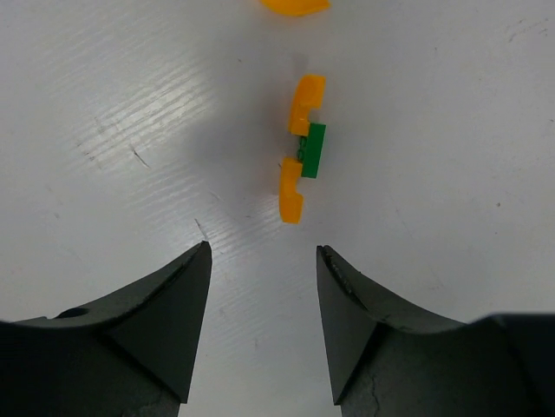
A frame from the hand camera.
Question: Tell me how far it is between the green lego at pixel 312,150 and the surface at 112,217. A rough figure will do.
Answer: 13 cm.

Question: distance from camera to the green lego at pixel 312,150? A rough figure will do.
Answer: 20 cm.

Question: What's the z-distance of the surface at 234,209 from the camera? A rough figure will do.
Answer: 22 cm.

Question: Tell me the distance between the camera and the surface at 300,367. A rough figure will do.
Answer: 27 cm.

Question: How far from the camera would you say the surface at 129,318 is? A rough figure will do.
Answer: 7 cm.

